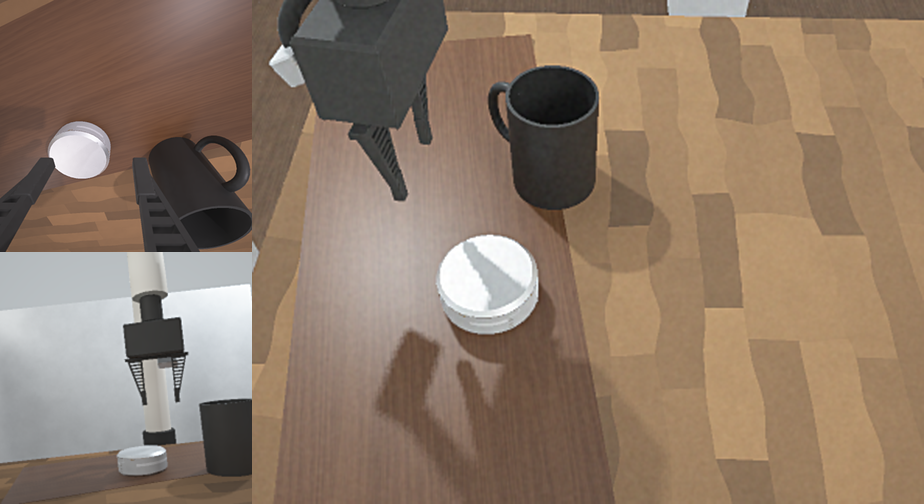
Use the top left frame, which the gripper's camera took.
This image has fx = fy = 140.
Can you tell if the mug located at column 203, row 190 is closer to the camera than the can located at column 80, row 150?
Yes.

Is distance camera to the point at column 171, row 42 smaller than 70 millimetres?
No.

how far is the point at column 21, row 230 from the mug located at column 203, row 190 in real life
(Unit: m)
0.443 metres.

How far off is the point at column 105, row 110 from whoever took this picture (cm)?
19.2 centimetres.

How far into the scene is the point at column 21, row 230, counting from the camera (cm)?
33.7 centimetres.

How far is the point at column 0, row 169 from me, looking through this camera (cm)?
23.7 centimetres.

